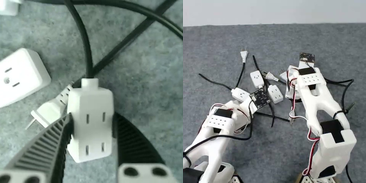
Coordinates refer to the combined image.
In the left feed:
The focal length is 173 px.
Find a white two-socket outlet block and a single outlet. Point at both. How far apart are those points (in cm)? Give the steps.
White two-socket outlet block: pixel (88, 133), depth ≈ 10.7 cm
Single outlet: pixel (10, 82), depth ≈ 12.1 cm
Gap across the image ≈ 6.3 cm
Depth gap = 12.1 - 10.7 = 1.4 cm
Total distance = sqrt(gap across the image^2 + depth gap^2) = sqrt(6.3^2 + 1.4^2) = 6.5 cm
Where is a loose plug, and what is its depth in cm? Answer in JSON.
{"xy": [49, 111], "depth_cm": 12.6}
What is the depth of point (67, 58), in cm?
12.6
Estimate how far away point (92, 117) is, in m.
0.11
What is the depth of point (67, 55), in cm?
12.5
